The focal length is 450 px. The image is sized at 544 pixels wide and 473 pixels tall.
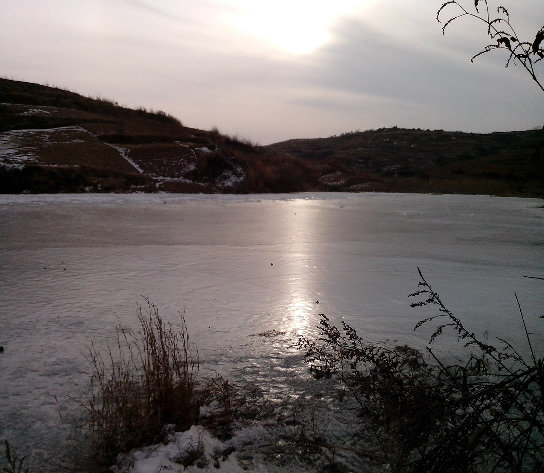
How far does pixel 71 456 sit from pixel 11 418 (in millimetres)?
516

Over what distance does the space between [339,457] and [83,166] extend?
14.9 meters

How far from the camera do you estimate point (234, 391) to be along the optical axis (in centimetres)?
277

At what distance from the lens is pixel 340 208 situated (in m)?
12.7

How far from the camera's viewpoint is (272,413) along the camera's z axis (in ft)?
8.45

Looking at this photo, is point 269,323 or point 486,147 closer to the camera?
point 269,323

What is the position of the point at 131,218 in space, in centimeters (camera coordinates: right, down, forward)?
(-297, -39, 945)

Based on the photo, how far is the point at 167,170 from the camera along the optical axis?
701 inches

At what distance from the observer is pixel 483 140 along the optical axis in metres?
46.8

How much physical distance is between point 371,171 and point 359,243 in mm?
29552

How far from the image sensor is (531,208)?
13.0 metres

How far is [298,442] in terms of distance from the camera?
2357 mm

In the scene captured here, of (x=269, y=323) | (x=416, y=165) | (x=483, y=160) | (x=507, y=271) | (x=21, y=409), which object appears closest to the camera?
(x=21, y=409)

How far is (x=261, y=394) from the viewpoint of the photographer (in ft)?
9.08

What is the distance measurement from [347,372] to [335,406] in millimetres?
432

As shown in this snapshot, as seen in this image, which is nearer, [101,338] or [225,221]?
[101,338]

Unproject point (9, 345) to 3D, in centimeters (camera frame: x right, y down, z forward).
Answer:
(-192, 80, 327)

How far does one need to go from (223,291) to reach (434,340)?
2143mm

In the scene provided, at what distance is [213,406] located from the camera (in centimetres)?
260

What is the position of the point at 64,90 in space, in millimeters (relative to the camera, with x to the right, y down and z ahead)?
(-11352, -7975, 24406)

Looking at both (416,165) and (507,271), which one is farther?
(416,165)

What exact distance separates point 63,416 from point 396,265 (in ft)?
14.5

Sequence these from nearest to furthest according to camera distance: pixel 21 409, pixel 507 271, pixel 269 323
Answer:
pixel 21 409, pixel 269 323, pixel 507 271
